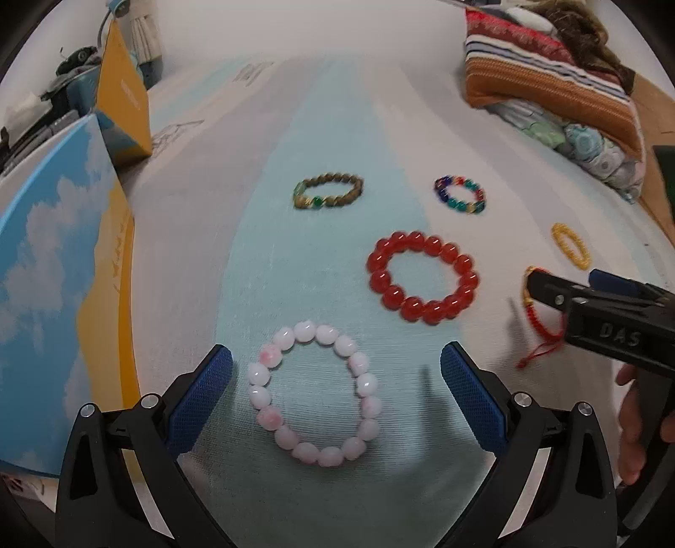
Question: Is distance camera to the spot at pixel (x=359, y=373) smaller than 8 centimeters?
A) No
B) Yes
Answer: A

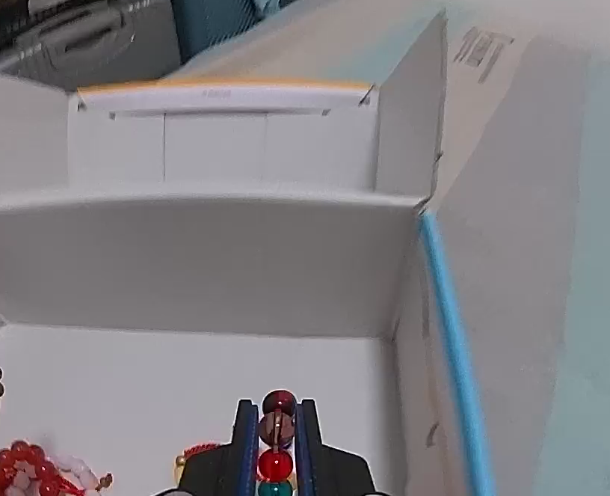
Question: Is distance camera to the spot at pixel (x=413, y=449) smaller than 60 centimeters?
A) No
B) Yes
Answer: B

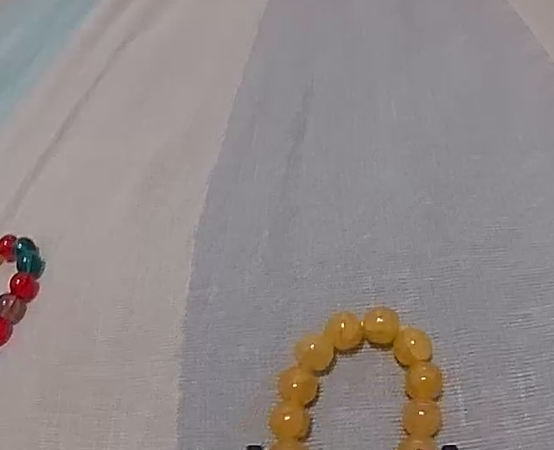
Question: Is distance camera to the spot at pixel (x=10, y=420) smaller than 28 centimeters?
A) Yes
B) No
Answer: A

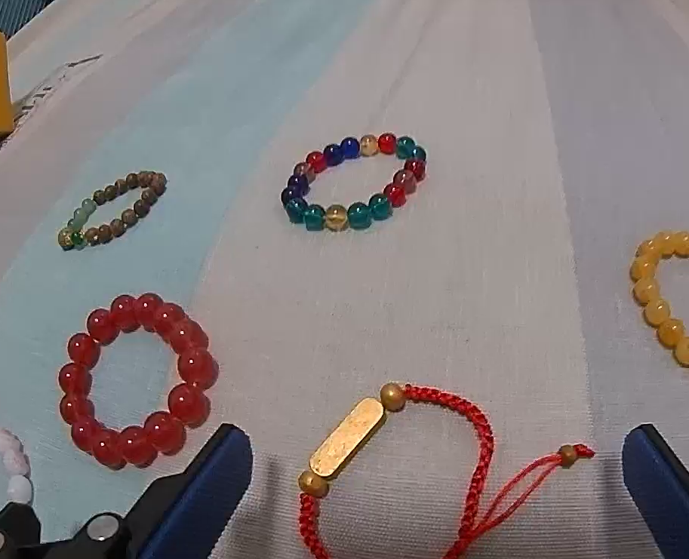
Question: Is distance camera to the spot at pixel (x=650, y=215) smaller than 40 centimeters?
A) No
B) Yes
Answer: B

